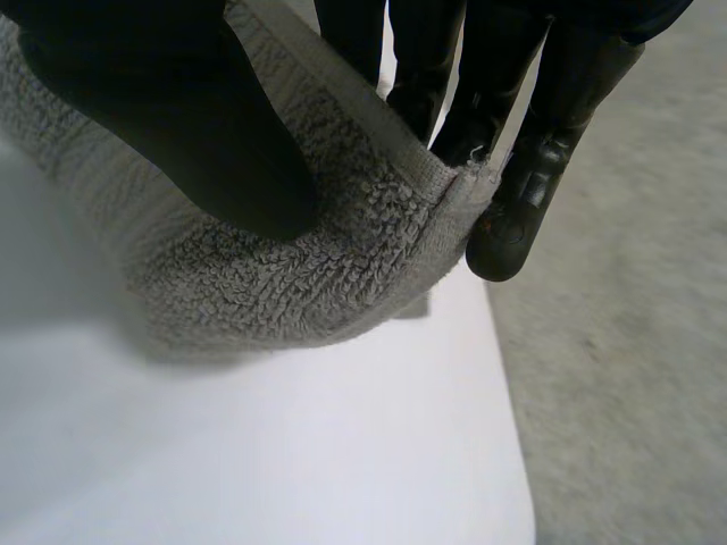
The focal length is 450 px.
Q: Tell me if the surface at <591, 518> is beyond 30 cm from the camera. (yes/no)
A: yes
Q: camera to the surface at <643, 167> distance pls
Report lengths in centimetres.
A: 49.6 cm
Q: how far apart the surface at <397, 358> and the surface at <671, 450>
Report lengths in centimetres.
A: 36.3 cm
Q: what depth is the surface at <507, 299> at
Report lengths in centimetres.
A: 58.2 cm
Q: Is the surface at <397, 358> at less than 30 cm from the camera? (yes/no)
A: no
